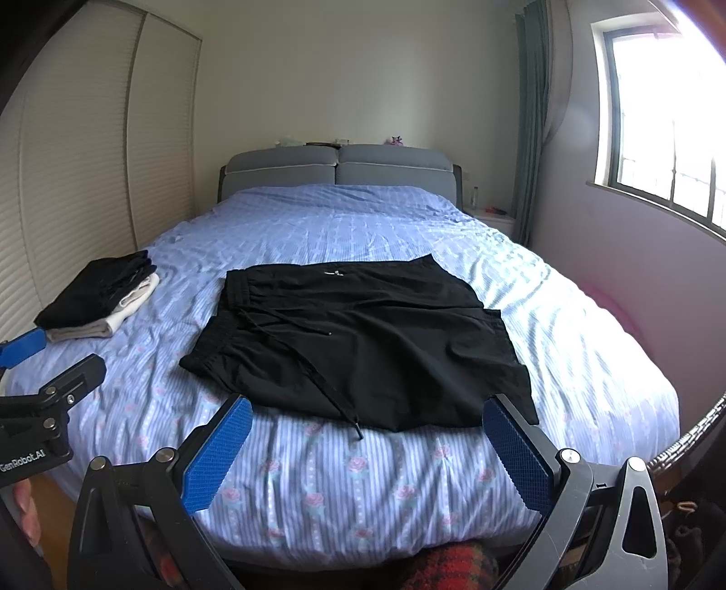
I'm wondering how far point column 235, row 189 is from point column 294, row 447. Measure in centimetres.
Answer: About 208.9 centimetres.
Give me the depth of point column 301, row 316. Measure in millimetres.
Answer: I'd estimate 483 millimetres.
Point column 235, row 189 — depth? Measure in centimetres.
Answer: Looks like 182.3 centimetres.
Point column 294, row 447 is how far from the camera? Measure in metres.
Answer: It's about 0.298 metres away.
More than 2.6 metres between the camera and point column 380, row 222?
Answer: no
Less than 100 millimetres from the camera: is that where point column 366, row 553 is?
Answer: no
